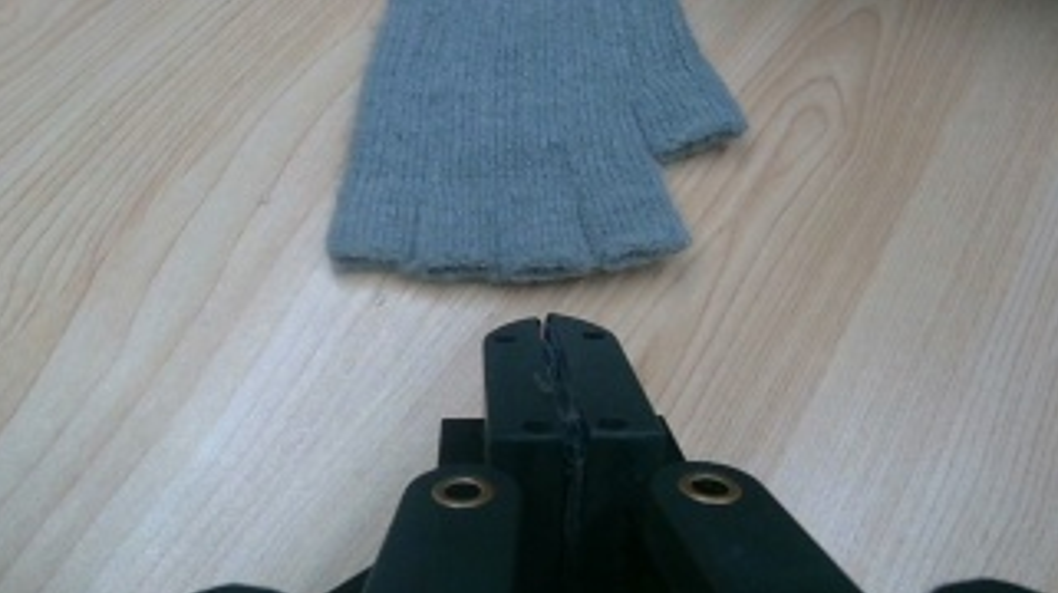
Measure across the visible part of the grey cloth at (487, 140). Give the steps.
Actual span ≈ 10.6 cm
Opposite edges: (354, 140), (723, 140)
Apparent span = 723 - 354 = 369 px
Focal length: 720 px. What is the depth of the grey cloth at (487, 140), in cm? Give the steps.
Depth = focal length · actual span / apparent span = 720 · 10.6 / 369 = 20.7 cm
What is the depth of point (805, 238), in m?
0.195
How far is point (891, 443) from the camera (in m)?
0.171
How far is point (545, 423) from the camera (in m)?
0.092
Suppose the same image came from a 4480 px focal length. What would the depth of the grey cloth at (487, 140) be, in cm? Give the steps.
Depth = focal length · actual span / apparent span = 4480 · 10.6 / 369 = 128.7 cm
